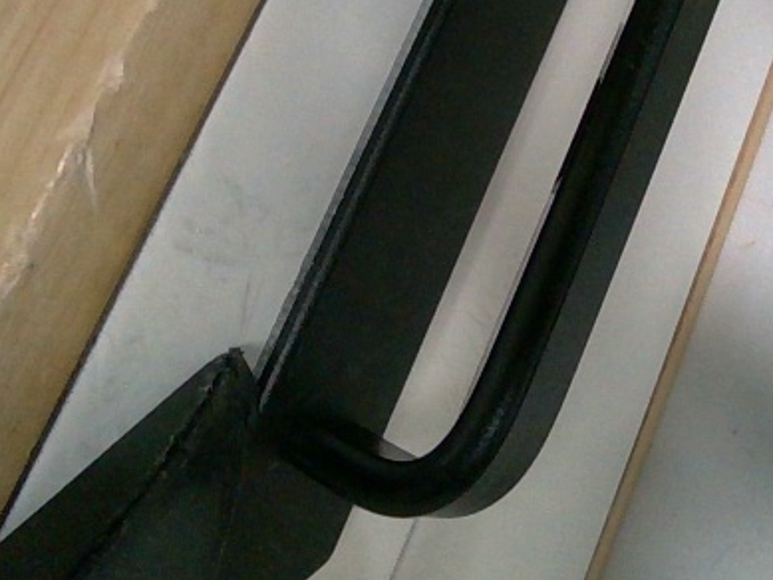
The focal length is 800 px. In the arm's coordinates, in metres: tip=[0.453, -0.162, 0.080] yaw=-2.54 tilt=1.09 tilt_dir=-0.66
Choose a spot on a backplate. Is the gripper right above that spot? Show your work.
Backplate: pixel (418, 287)
Going straight down, the gripper lands at: (543, 343)
Gap right in the picture ~ -0.021 m
Gap up in the picture ~ 0.011 m
Picture right, in the arm's axes = (cos(yaw), sin(yaw)) = (cos(-2.54), sin(-2.54)) = (-0.824, -0.566)
Picture up, in the arm's axes = (-sin(yaw), cos(yaw)) = (0.566, -0.824)
Move = gap right * picture right + gap up * picture up = -0.021 * (-0.824, -0.566) + 0.011 * (0.566, -0.824) = (0.024, 0.003) m
New position = tip + move = (0.453, -0.162) + (0.024, 0.003) = (0.477, -0.159) m
Length of the move = sqrt(0.024**2 + 0.003**2) = 0.024 m
Lined up (within 0.02 m)? 0.024 >= 0.02, so no
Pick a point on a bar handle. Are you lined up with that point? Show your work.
Bar handle: pixel (438, 473)
Going straight down, the gripper lands at: (543, 343)
Gap right in the picture ~ -0.012 m
Gap up in the picture ~ -0.016 m
Picture right, in the arm's axes = (cos(yaw), sin(yaw)) = (cos(-2.54), sin(-2.54)) = (-0.824, -0.566)
Picture up, in the arm's axes = (-sin(yaw), cos(yaw)) = (0.566, -0.824)
Move = gap right * picture right + gap up * picture up = -0.012 * (-0.824, -0.566) + (-0.016) * (0.566, -0.824) = (0.001, 0.020) m
New position = tip + move = (0.453, -0.162) + (0.001, 0.020) = (0.454, -0.142) m
Length of the move = sqrt(0.001**2 + 0.020**2) = 0.02002 m
Lined up (within 0.02 m)? 0.02002 >= 0.02, so no
